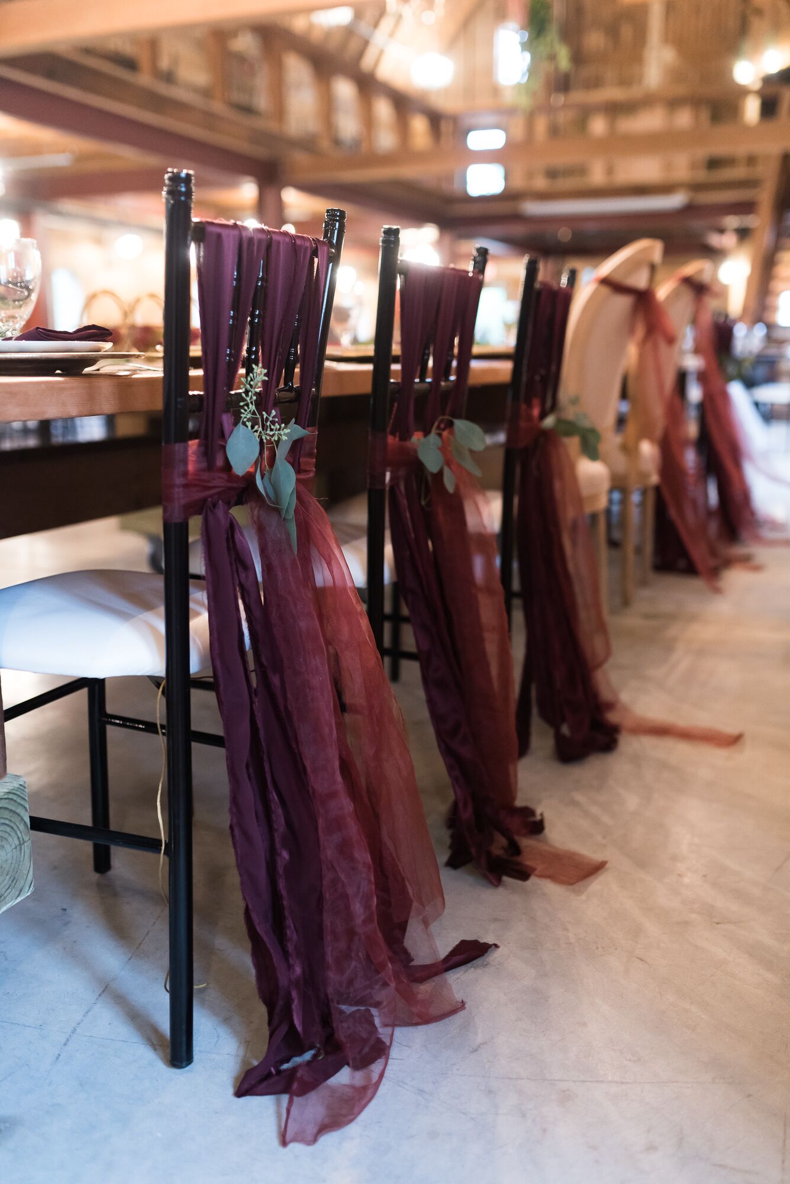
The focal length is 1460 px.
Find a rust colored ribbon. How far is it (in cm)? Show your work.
Location: (305, 734)
Opposite edges: (234, 229), (355, 1110)
Span in pixels = √((355 - 234)² + (1110 - 229)²) = 889 px
Physical span ≈ 104.6 cm
Distance from the camera = focal length × physical span / span in pixels = 1460 × 104.6 / 889 = 171.8 cm
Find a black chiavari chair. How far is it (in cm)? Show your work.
Location: (381, 428)
Opposite edges: (392, 677), (399, 229)
Span in pixels = √((399 - 392)² + (677 - 229)²) = 448 px
Physical span ≈ 63.7 cm
Distance from the camera = focal length × physical span / span in pixels = 1460 × 63.7 / 448 = 207.6 cm
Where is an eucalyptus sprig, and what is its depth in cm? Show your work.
Location: (258, 446)
Opposite edges: (246, 375), (293, 548)
Span in pixels = √((293 - 246)² + (548 - 375)²) = 179 px
Physical span ≈ 21.1 cm
Distance from the camera = focal length × physical span / span in pixels = 1460 × 21.1 / 179 = 172.1 cm
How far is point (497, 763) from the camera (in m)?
2.258
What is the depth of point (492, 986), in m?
1.880
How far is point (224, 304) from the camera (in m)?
1.637
